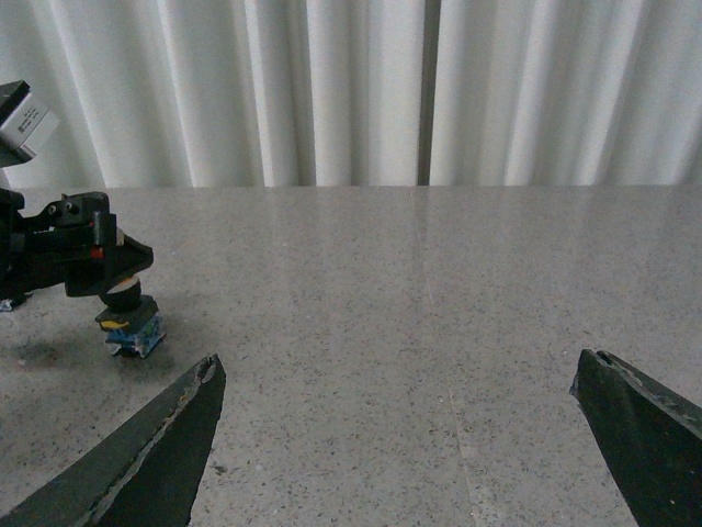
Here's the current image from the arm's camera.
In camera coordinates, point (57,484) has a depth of 6.2 cm.
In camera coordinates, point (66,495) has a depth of 6.0 cm.
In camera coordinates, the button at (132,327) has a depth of 32.8 cm.
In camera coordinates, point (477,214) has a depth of 58.0 cm.
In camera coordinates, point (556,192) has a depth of 65.1 cm.
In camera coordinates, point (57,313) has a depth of 39.6 cm.
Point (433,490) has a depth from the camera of 24.4 cm.
